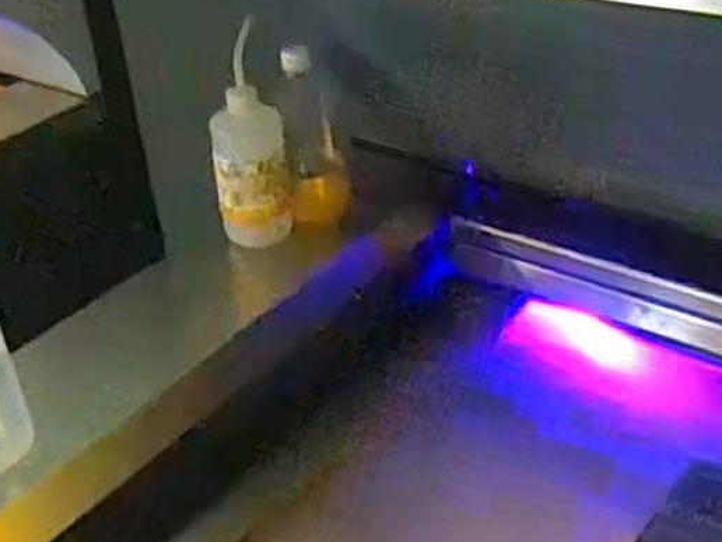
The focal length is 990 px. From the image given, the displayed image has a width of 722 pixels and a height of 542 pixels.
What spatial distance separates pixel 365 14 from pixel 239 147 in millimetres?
197

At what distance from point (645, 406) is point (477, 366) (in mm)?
207

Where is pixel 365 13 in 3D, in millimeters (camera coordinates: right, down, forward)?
(5, -273, 1037)

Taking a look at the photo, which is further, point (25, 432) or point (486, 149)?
point (486, 149)

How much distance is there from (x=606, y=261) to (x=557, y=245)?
0.061 m

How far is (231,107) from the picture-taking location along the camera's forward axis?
0.995 metres

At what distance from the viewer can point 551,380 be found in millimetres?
1221

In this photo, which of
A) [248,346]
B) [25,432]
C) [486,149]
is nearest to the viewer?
[25,432]

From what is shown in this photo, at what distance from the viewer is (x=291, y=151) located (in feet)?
3.361

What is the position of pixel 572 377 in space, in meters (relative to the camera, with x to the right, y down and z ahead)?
(0.256, 0.128, 1.221)

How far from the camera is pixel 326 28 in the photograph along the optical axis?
3.382 ft

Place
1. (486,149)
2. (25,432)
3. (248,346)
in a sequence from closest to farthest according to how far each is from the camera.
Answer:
(25,432) < (248,346) < (486,149)

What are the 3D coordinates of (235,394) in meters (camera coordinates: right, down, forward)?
(-0.118, 0.115, 0.926)

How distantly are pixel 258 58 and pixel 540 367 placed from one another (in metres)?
0.515

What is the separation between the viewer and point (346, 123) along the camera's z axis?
41.69 inches

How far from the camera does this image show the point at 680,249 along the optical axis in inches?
46.17

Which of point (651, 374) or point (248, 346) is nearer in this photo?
point (248, 346)

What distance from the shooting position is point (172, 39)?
4.682 feet

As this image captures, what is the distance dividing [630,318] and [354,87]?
0.443m

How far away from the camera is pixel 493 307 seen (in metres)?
1.203

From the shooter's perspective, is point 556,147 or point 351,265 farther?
point 556,147

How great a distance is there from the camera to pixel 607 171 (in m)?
1.157

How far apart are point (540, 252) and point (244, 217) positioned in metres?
0.372
